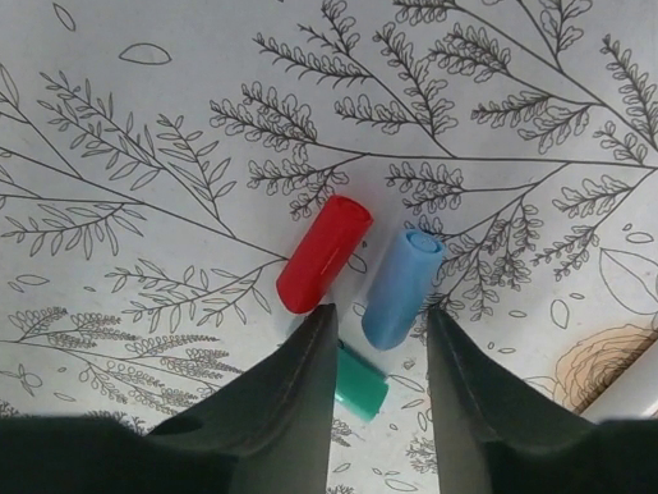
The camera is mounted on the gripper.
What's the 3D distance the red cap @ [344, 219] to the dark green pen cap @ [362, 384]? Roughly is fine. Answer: Around 0.05 m
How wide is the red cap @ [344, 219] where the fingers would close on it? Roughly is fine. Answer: Around 0.01 m
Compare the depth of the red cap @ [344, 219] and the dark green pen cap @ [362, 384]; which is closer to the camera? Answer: The red cap
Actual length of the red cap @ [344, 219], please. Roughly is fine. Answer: Around 0.03 m
